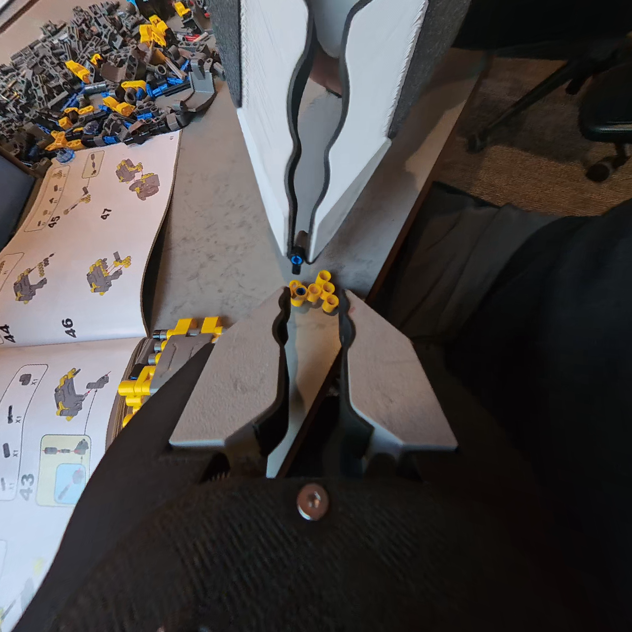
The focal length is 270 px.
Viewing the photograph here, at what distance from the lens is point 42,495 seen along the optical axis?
136 millimetres

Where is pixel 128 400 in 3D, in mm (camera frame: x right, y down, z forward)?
(-95, 43, 135)

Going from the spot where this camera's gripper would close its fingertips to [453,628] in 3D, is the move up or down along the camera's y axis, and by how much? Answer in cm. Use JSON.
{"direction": "down", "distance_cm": 5.8}

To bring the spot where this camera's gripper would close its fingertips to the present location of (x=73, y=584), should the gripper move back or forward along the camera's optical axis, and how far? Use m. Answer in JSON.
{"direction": "back", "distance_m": 0.109}

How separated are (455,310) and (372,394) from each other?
0.616 feet

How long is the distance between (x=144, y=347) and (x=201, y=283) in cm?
5.1

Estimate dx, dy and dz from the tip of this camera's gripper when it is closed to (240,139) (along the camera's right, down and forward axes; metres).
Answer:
(-0.060, -0.126, 0.059)

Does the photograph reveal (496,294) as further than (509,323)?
Yes

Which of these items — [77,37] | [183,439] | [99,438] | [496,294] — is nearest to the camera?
[183,439]

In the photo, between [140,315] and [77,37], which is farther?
[77,37]

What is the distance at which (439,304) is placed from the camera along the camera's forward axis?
0.24 metres

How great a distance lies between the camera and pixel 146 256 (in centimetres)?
17.3

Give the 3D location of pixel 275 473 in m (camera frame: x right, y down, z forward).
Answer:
(-0.020, 0.078, 0.131)

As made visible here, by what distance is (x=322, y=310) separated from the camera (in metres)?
0.15

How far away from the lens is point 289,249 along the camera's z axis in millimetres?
137

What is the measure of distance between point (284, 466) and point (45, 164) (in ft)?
1.06

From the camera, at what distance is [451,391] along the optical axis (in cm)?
7.7

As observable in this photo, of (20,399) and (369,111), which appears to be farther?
(20,399)

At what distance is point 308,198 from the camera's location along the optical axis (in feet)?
0.60

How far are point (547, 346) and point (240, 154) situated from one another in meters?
0.23

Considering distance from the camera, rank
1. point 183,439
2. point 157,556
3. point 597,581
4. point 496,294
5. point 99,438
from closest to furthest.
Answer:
point 157,556
point 183,439
point 597,581
point 99,438
point 496,294

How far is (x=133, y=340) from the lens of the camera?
16.2 centimetres

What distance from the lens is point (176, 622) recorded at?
0.04 meters

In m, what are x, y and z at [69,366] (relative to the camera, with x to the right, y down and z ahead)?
(-0.143, 0.029, 0.154)

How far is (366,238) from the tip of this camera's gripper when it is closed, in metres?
0.05

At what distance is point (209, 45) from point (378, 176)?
0.785ft

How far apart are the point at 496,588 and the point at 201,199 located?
233 millimetres
